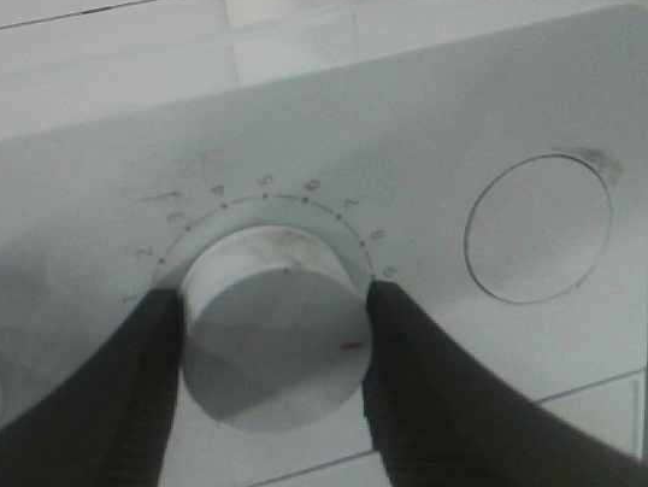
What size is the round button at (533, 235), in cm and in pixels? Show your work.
True span ~ 3.4 cm
Edges: (504, 299), (570, 158)
Apparent span = sqrt((570 - 504)**2 + (299 - 158)**2) = 156 px
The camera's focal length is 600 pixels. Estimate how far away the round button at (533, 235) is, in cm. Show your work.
Distance from the camera = focal length * true span / apparent span = 600 * 3.4 / 156 = 13.1 cm
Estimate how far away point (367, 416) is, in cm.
10.5
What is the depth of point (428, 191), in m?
0.125
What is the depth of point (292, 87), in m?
0.110
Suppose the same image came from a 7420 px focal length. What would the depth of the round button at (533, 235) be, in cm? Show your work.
Distance from the camera = focal length * true span / apparent span = 7420 * 3.4 / 156 = 161.7 cm
